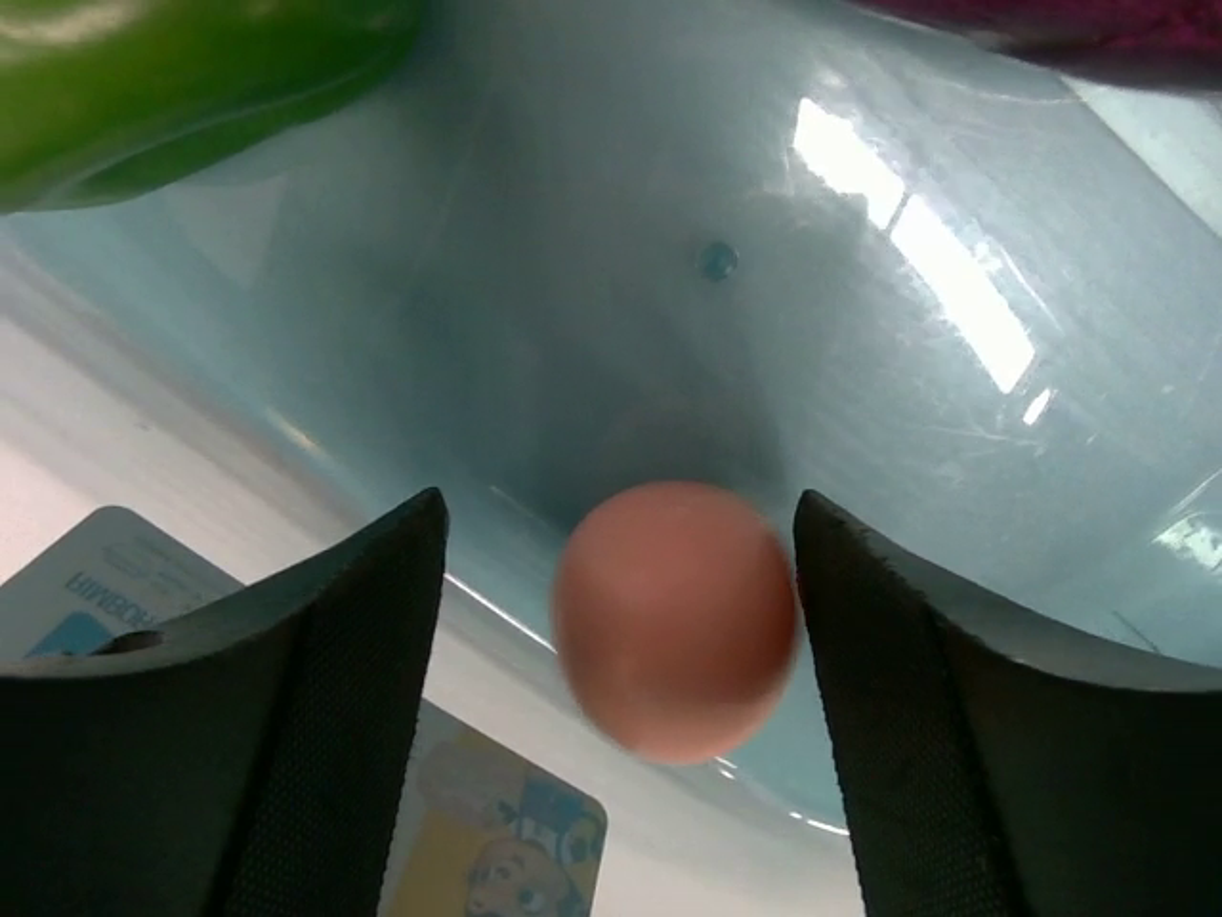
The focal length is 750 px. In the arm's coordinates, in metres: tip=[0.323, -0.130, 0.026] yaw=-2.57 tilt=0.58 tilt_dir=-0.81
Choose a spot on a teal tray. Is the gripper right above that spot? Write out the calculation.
Teal tray: at (919, 384)
Spot straight below the gripper: (613, 547)
Gap right in the image ≈ 0.057 m
Gap up in the image ≈ 0.033 m
Image right, in the arm's axes = (cos(yaw), sin(yaw)) = (cos(-2.57), sin(-2.57)) = (-0.841, -0.541)
Image up, in the arm's axes = (-sin(yaw), cos(yaw)) = (0.541, -0.841)
Move = gap right × image right + gap up × image up = 0.057 × (-0.841, -0.541) + 0.033 × (0.541, -0.841) = (-0.030, -0.059) m
New position = tip + move = (0.323, -0.130) + (-0.030, -0.059) = (0.293, -0.189) m
Length of the move = √((-0.030)² + (-0.059)²) = 0.066 m
Lined up (within 0.02 m)? 0.066 ≥ 0.02, so no
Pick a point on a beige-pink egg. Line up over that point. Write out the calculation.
Beige-pink egg: at (673, 616)
Spot straight below the gripper: (613, 547)
Gap right in the image ≈ 0.014 m
Gap up in the image ≈ 0.001 m
Image right, in the arm's axes = (cos(yaw), sin(yaw)) = (cos(-2.57), sin(-2.57)) = (-0.841, -0.541)
Image up, in the arm's axes = (-sin(yaw), cos(yaw)) = (0.541, -0.841)
Move = gap right × image right + gap up × image up = 0.014 × (-0.841, -0.541) + 0.001 × (0.541, -0.841) = (-0.011, -0.008) m
New position = tip + move = (0.323, -0.130) + (-0.011, -0.008) = (0.312, -0.138) m
Length of the move = √((-0.011)² + (-0.008)²) = 0.014 m
Lined up before the move (within 0.02 m)? 0.014 < 0.02, so yes
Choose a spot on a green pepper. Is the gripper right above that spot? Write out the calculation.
Green pepper: at (172, 88)
Spot straight below the gripper: (613, 547)
Gap right in the image ≈ -0.051 m
Gap up in the image ≈ 0.079 m
Image right, in the arm's axes = (cos(yaw), sin(yaw)) = (cos(-2.57), sin(-2.57)) = (-0.841, -0.541)
Image up, in the arm's axes = (-sin(yaw), cos(yaw)) = (0.541, -0.841)
Move = gap right × image right + gap up × image up = -0.051 × (-0.841, -0.541) + 0.079 × (0.541, -0.841) = (0.086, -0.039) m
New position = tip + move = (0.323, -0.130) + (0.086, -0.039) = (0.409, -0.169) m
Length of the move = √(0.086² + (-0.039)²) = 0.094 m
Lined up (within 0.02 m)? 0.094 ≥ 0.02, so no
